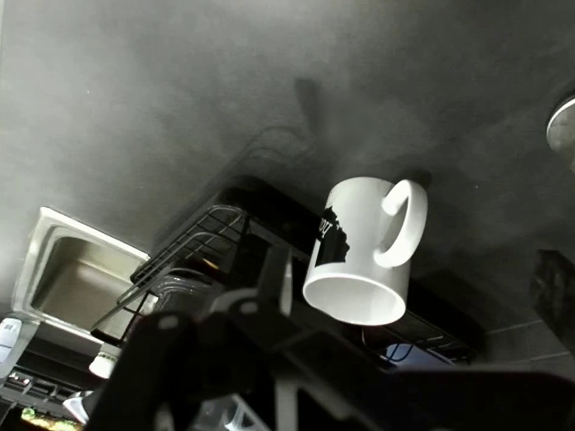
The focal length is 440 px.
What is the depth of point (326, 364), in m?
0.09
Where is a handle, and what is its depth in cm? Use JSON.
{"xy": [407, 190], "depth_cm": 35.5}
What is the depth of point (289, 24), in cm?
29.8
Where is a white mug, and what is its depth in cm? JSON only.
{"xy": [370, 232], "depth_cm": 36.2}
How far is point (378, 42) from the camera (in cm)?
29.5
